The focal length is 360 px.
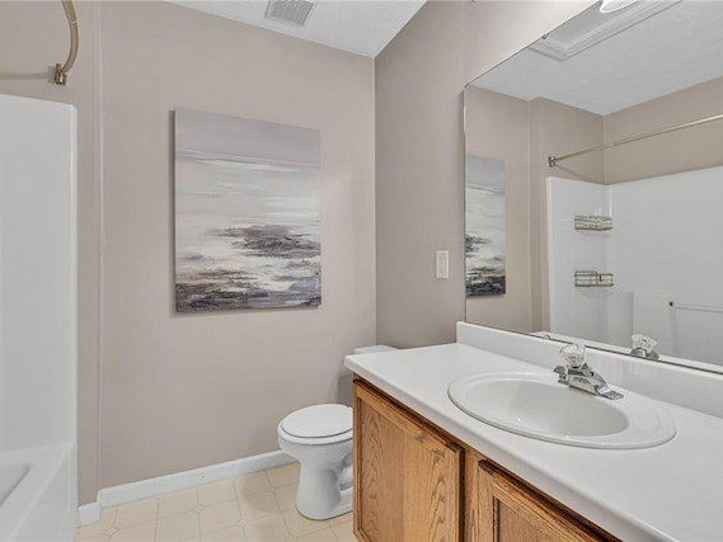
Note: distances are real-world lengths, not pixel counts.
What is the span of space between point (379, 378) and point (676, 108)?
1.07 meters

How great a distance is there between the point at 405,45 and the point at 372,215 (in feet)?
3.15

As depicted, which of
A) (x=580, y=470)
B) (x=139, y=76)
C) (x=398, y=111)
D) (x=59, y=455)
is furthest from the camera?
(x=398, y=111)

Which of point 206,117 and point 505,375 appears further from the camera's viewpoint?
point 206,117

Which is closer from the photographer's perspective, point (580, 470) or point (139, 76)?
point (580, 470)

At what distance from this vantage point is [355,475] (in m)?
1.29

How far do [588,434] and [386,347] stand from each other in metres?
1.33

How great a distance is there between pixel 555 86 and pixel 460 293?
86 cm

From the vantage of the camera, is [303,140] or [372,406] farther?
[303,140]

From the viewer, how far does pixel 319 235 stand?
2.12 metres

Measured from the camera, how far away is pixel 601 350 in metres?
1.09

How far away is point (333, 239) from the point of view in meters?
2.19

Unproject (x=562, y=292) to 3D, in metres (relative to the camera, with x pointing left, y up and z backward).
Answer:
(-0.67, -0.07, -1.23)

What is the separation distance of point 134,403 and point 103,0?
192cm

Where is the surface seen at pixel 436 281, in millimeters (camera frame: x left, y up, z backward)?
(-369, -51, -1805)

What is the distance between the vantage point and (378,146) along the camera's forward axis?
2.28 meters

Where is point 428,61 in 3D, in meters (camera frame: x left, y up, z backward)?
(-0.33, 1.05, -1.82)

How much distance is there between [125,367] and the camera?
5.57 ft

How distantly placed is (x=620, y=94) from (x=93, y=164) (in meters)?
2.04

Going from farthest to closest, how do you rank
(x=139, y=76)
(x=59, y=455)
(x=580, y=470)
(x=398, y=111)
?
1. (x=398, y=111)
2. (x=139, y=76)
3. (x=59, y=455)
4. (x=580, y=470)

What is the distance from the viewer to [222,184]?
186cm

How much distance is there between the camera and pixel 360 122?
7.48ft

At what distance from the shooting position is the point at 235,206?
1.89 m
